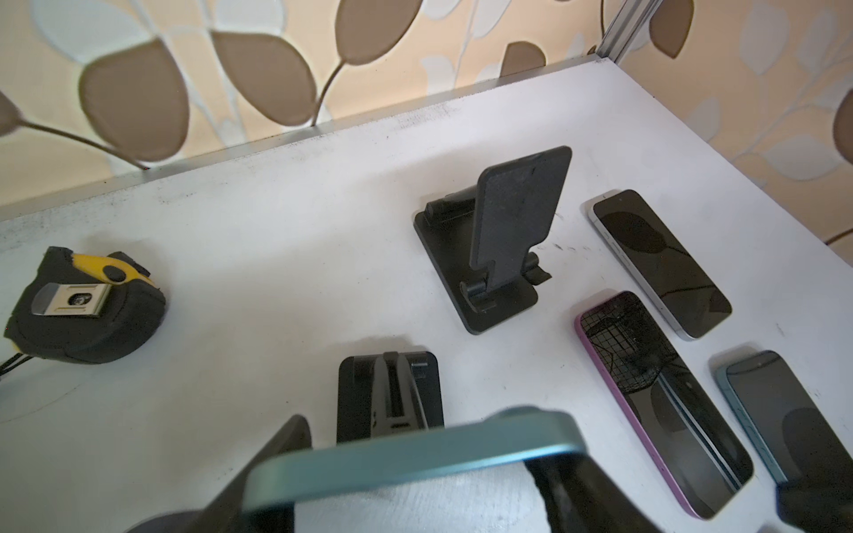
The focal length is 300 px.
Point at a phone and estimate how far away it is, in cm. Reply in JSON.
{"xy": [691, 302], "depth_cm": 27.6}
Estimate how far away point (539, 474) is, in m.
0.077
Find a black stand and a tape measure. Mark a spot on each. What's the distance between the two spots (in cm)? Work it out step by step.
Black stand: at (389, 387), depth ≈ 16.3 cm
Tape measure: at (90, 309), depth ≈ 17.2 cm
Difference in the image plane ≈ 17.9 cm
Depth difference = 17.2 - 16.3 = 0.9 cm
Straight-line distance = √(difference in the image plane² + depth difference²) = √(17.9² + 0.9²) = 17.9 cm
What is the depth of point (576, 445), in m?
0.060
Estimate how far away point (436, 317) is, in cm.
24.1
